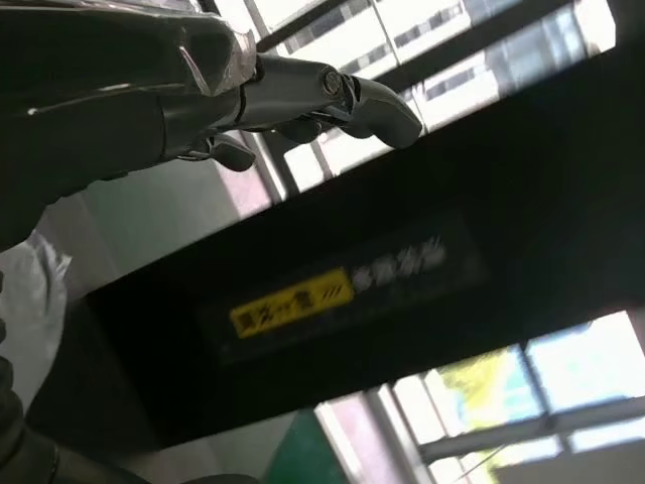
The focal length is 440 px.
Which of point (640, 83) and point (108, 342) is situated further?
point (108, 342)

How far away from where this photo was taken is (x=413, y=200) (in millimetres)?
284

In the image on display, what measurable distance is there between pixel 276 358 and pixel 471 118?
0.22m

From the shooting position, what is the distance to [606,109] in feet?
0.82

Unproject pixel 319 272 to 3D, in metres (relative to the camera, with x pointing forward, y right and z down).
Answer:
(0.309, -0.002, 0.022)

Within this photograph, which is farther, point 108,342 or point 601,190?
point 108,342

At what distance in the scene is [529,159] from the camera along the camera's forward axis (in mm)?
265

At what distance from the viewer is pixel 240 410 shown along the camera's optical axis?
350mm

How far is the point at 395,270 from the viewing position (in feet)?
0.97

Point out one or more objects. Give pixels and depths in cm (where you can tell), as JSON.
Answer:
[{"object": "package", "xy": [29, 303]}, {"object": "yellow label", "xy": [292, 303], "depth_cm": 31.8}]

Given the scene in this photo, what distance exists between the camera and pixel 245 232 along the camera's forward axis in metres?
0.31

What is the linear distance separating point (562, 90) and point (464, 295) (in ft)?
0.45

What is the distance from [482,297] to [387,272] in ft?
0.21

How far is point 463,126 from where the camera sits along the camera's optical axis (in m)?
0.27

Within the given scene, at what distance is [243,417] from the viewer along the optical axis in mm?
351

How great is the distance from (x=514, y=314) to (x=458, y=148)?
0.379ft

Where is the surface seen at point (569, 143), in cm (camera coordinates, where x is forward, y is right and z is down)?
(25.9, 14.5, -5.8)
